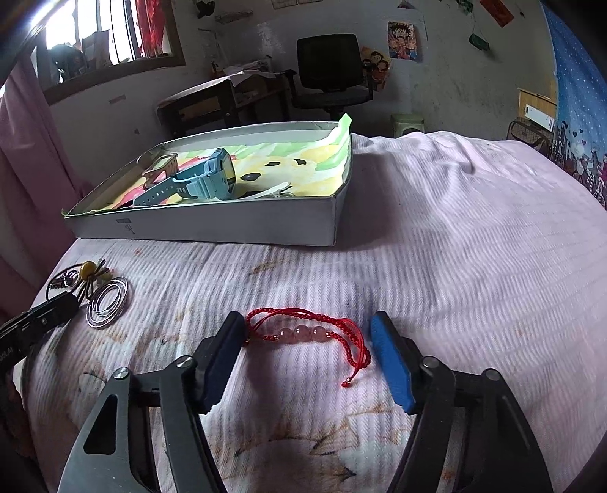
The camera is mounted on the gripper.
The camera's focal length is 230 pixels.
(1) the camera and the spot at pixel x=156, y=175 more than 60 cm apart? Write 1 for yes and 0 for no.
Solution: 0
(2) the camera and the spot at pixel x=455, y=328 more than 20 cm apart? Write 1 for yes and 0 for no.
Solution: 0
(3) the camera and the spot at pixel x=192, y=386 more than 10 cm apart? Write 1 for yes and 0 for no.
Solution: 0
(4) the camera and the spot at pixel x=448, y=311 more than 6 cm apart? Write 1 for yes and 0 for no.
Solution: 1
